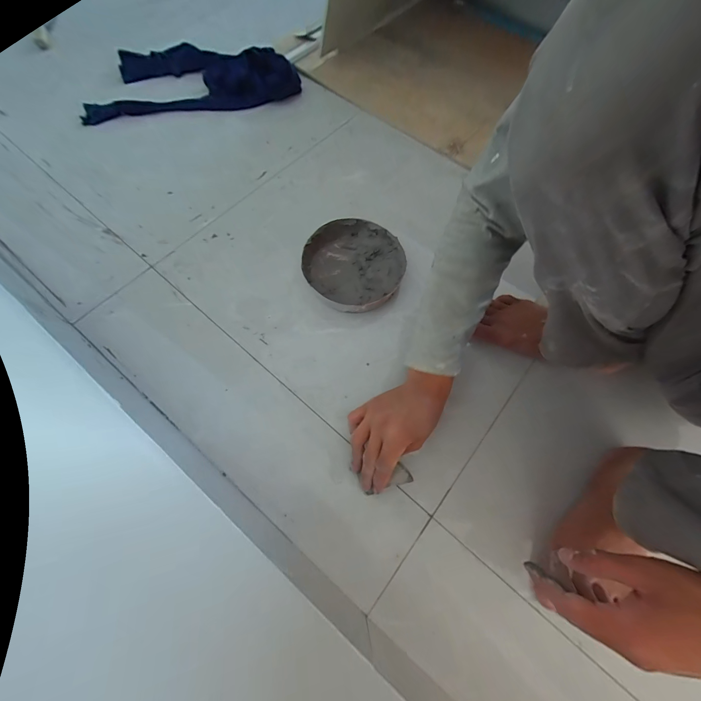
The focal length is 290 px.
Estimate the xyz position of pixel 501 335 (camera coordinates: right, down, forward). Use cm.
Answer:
(23.6, -2.4, 46.1)

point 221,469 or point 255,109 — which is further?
point 255,109

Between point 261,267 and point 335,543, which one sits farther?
point 261,267

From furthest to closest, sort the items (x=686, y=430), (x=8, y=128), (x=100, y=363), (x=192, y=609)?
1. (x=8, y=128)
2. (x=686, y=430)
3. (x=100, y=363)
4. (x=192, y=609)

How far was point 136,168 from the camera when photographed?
2.002 ft

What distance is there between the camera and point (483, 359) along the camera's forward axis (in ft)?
1.542

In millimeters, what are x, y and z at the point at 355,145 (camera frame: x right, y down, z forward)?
(12, -454, 653)

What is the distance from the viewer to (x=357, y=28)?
72.8 centimetres

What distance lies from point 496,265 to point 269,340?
1.106ft

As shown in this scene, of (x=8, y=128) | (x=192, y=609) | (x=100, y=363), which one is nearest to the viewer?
(x=192, y=609)

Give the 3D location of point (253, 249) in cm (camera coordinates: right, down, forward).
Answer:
(-18.0, -18.7, 54.5)

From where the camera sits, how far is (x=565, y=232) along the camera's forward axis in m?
0.189

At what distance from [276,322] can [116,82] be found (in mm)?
827

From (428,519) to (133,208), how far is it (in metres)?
0.737

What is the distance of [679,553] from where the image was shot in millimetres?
240

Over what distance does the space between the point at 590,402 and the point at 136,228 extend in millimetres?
816

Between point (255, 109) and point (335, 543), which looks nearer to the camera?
point (335, 543)

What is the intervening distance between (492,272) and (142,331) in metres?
0.525

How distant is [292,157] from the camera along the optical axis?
24.91 inches

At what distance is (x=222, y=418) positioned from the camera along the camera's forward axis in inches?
16.75

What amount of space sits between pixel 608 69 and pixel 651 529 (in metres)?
0.349

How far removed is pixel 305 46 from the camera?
0.729m

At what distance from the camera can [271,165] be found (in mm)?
615
